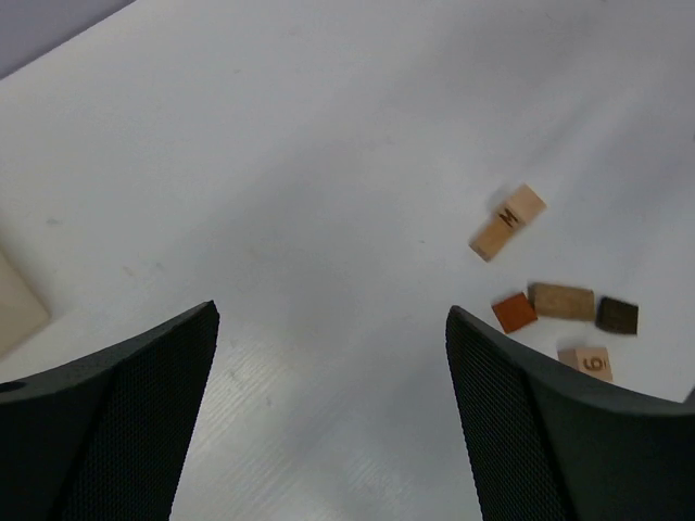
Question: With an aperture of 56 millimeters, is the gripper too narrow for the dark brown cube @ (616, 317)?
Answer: Nope.

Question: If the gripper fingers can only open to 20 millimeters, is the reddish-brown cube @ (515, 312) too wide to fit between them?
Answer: Yep.

